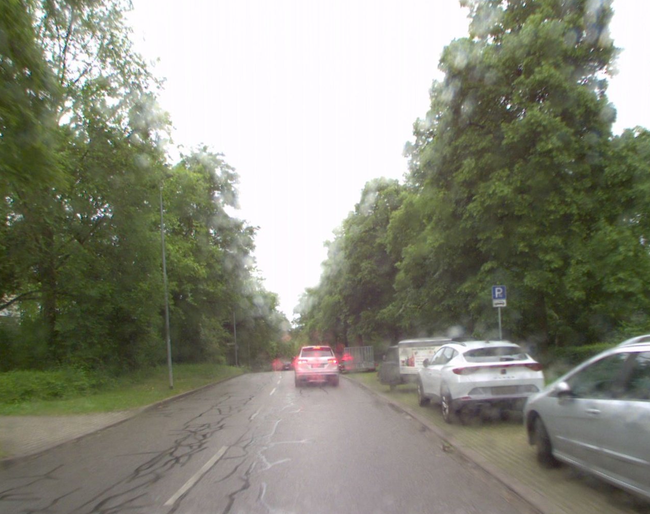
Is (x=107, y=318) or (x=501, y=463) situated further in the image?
(x=107, y=318)

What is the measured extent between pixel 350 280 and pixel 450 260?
24038 millimetres

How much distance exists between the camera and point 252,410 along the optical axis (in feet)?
39.7

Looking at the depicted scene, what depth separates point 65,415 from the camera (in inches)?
514

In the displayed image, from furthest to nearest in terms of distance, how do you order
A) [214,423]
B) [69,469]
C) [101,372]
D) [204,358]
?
[204,358] → [101,372] → [214,423] → [69,469]

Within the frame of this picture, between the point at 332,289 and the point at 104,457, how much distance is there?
4285cm

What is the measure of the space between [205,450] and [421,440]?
11.2 ft

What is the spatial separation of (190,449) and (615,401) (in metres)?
5.96

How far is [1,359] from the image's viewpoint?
61.9ft

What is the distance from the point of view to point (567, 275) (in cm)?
1601

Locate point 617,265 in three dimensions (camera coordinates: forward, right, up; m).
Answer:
(15.16, 8.83, -0.30)

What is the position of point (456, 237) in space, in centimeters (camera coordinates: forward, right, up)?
(1795, 467, 62)

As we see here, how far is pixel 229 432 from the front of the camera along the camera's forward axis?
887 centimetres

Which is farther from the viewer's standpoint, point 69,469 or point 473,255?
point 473,255

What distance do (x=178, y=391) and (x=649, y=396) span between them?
1805 centimetres

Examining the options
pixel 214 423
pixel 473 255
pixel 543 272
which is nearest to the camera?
pixel 214 423

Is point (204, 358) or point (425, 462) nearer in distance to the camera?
point (425, 462)

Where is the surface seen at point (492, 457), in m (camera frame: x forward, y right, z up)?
(6.16, 2.20, -2.57)

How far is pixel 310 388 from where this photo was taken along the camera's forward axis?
18.4m

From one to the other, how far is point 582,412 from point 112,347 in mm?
17895

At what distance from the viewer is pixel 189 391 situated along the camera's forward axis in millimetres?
19948

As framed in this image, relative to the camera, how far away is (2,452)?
7.73m

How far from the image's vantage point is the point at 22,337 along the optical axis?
16.2 meters
